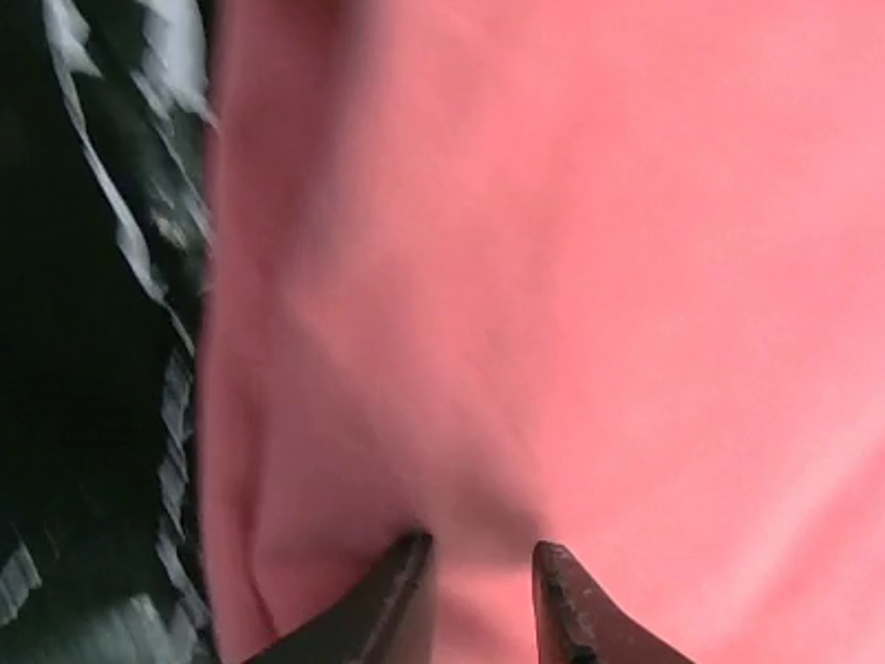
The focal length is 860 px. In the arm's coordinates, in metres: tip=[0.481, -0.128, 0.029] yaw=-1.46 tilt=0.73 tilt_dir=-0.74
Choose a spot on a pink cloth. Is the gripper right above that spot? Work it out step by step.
Pink cloth: at (722, 252)
Spot straight below the gripper: (471, 553)
Error right in the image ≈ 0.058 m
Error up in the image ≈ 0.047 m
Image right, in the arm's axes = (cos(yaw), sin(yaw)) = (cos(-1.46), sin(-1.46)) = (0.111, -0.994)
Image up, in the arm's axes = (-sin(yaw), cos(yaw)) = (0.994, 0.111)
Move = error right · image right + error up · image up = 0.058 · (0.111, -0.994) + 0.047 · (0.994, 0.111) = (0.053, -0.052) m
New position = tip + move = (0.481, -0.128) + (0.053, -0.052) = (0.534, -0.180) m
Length of the move = √(0.053² + (-0.052)²) = 0.074 m
Lined up (within 0.02 m)? 0.074 ≥ 0.02, so no
